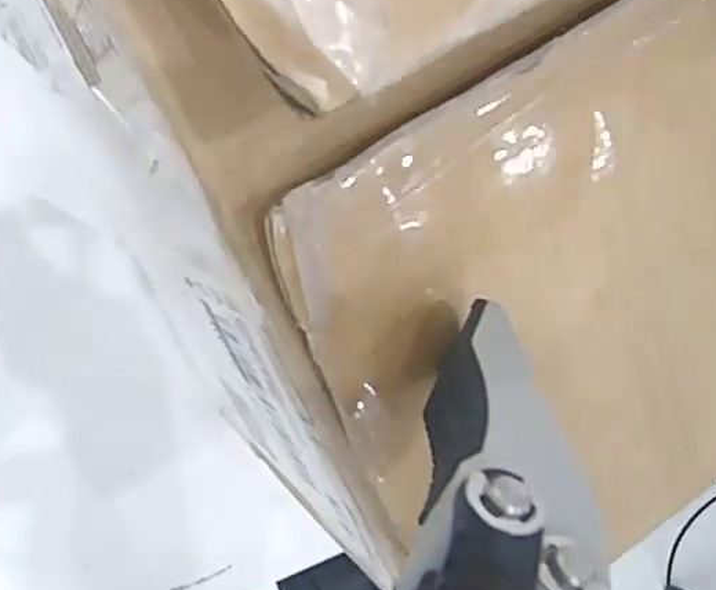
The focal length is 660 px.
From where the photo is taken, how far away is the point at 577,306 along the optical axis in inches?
5.89

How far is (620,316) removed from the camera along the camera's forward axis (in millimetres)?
156

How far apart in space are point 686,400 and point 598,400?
24 mm

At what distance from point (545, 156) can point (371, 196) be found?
1.48 inches

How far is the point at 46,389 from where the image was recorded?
0.852 ft

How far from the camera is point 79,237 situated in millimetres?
257

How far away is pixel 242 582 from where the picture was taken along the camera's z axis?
320mm

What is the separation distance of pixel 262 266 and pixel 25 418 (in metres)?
0.190

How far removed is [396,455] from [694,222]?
78 millimetres

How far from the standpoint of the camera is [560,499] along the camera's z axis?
10.3 cm

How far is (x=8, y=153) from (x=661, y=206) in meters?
0.216

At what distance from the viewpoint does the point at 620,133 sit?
5.77 inches

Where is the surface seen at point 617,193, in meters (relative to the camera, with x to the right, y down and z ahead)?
(0.049, -0.020, 0.149)

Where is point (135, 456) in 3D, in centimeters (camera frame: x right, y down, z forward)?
(-9.5, 7.3, 28.4)

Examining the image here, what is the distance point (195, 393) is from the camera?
294 mm

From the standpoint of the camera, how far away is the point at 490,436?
0.105m

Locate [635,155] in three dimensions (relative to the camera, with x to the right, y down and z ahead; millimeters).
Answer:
(52, -28, 149)
